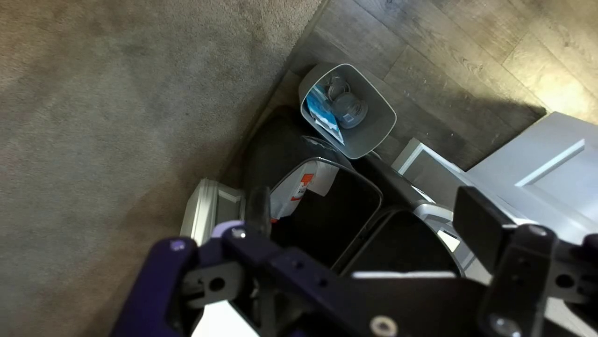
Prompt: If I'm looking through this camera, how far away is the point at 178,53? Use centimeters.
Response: 111.2 centimeters

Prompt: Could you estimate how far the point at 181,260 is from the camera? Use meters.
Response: 0.099 meters

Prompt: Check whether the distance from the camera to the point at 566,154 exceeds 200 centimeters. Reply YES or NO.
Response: NO

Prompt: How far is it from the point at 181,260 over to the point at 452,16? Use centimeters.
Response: 139.9 centimeters

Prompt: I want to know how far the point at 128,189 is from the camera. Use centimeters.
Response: 127.2 centimeters

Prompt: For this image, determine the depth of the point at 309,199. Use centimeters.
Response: 112.1 centimeters

